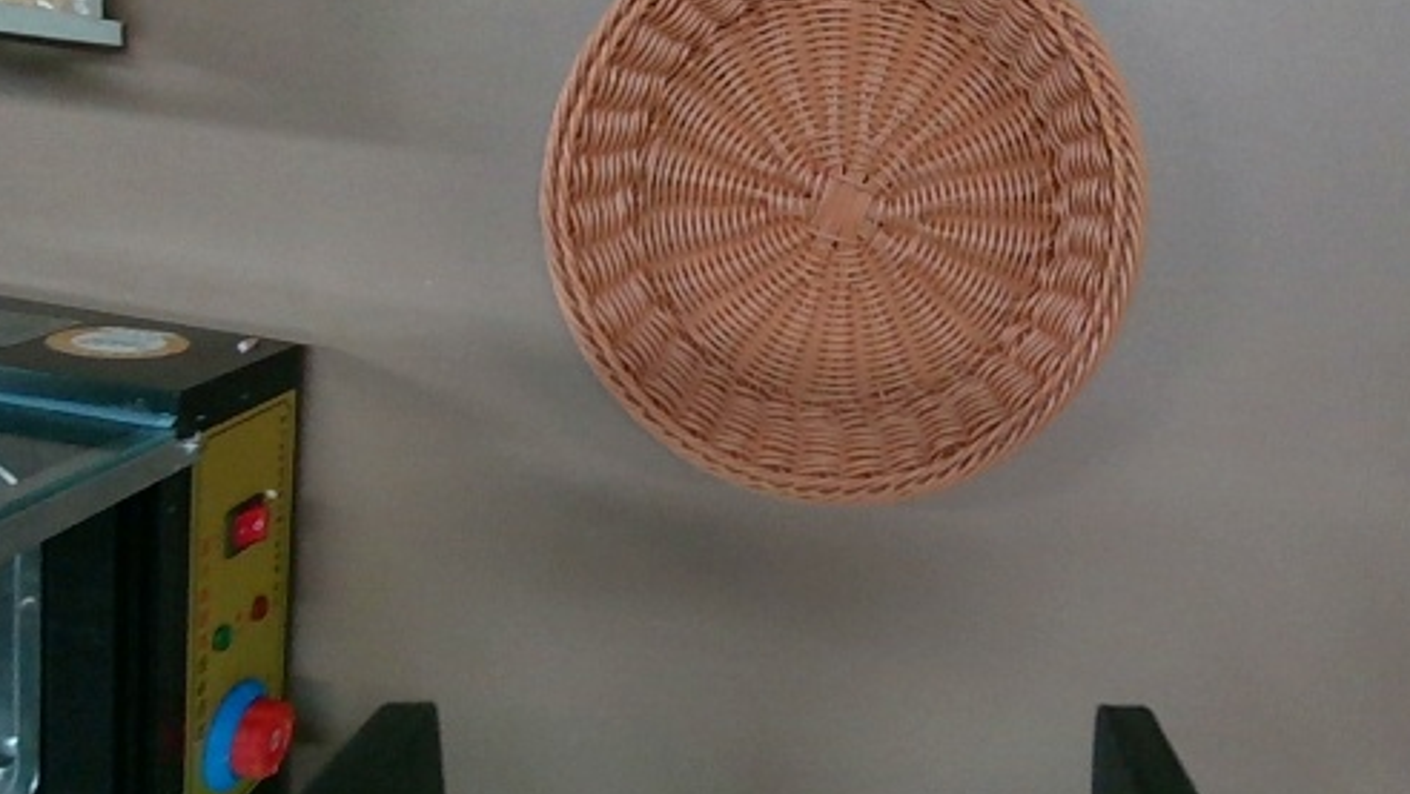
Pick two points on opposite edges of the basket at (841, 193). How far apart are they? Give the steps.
Actual span ≈ 28.9 cm
Edge pixels: (543, 199), (1142, 199)
Apparent span = 1142 − 543 = 599 px
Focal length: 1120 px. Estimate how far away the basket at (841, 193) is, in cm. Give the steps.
Depth = focal length × actual span ÷ apparent span = 1120 × 28.9 ÷ 599 = 54.0 cm
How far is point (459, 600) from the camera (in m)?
0.64
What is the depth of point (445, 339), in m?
0.61
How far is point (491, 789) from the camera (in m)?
0.67
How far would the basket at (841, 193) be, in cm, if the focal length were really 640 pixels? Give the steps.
Depth = focal length × actual span ÷ apparent span = 640 × 28.9 ÷ 599 = 30.9 cm
